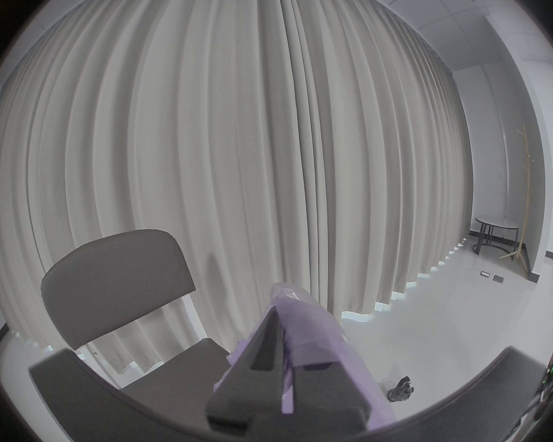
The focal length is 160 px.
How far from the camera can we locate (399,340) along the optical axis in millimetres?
642

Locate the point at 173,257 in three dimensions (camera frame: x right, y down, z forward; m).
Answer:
(-0.279, 0.097, 0.387)

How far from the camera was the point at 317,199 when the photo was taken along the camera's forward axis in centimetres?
62.1

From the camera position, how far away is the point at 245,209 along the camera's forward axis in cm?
66.5

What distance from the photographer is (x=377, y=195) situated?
750mm

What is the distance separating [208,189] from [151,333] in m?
0.692

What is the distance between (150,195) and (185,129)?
0.283 metres

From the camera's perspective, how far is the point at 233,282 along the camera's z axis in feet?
1.993

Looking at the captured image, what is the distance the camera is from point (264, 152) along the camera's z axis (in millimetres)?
543

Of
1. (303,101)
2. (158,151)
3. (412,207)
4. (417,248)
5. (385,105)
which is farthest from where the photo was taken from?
(417,248)

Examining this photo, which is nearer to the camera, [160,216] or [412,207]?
[160,216]

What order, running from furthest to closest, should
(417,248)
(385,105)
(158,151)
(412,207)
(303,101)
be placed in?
(417,248) → (412,207) → (385,105) → (303,101) → (158,151)

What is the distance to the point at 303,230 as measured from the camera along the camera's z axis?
2.056ft

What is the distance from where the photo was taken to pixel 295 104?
1.795 feet

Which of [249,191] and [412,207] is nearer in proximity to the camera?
[249,191]

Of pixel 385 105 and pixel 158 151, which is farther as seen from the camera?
pixel 385 105

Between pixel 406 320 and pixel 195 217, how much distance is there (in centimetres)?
135.8

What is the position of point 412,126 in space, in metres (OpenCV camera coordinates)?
(0.949, -0.676, 0.812)

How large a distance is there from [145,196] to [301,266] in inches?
25.61

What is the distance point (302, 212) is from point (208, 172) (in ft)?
1.215

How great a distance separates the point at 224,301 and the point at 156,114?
787 mm

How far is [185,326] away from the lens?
0.575 m

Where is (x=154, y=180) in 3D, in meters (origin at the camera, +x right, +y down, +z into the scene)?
(-0.435, -0.145, 0.484)
